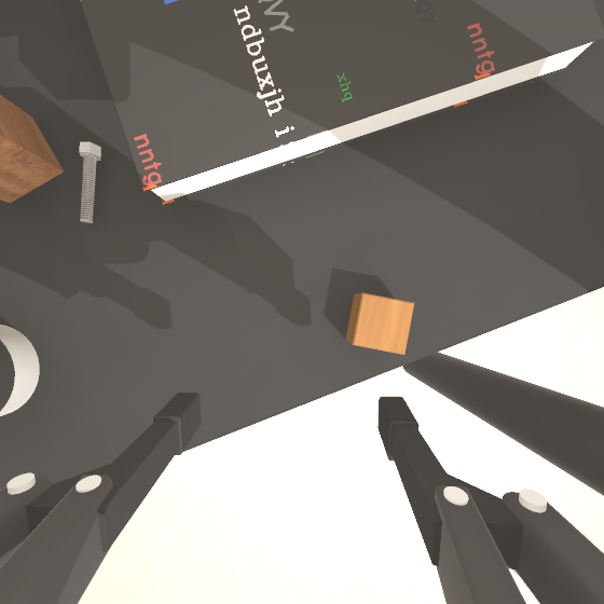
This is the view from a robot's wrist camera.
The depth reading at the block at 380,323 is 14.9 cm.
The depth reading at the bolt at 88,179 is 16.8 cm.
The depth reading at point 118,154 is 17.5 cm.
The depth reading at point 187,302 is 17.4 cm.
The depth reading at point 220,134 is 15.3 cm.
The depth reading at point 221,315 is 17.4 cm.
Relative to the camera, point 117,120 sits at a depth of 17.5 cm.
